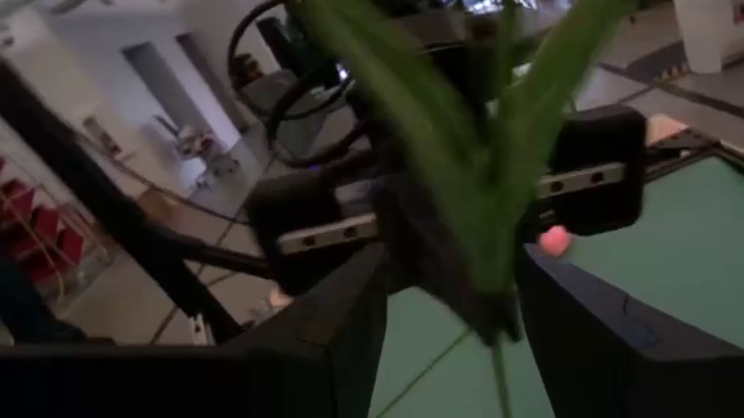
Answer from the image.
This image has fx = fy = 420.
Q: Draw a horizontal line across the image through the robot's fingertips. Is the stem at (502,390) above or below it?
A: below
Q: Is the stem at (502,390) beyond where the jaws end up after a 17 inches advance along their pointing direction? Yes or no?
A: no
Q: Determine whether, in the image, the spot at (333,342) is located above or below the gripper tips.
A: below
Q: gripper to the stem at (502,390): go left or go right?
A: right
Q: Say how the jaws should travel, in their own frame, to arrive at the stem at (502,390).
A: right by 2.9 inches / down by 10.7 inches / forward by 8.5 inches
